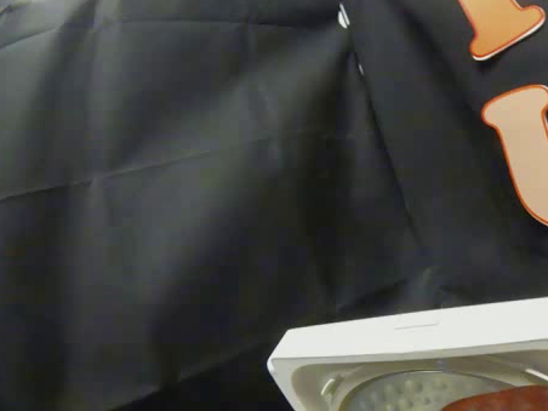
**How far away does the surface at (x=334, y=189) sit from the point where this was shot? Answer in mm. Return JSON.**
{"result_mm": 889}

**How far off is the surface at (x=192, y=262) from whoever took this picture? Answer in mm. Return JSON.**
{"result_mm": 745}

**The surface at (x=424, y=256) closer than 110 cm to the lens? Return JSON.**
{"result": true}

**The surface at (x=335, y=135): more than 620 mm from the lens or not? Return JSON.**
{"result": true}

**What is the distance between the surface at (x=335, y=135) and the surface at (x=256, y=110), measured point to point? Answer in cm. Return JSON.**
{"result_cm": 20.6}

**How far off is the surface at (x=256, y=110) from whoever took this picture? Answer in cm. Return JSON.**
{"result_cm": 87.2}

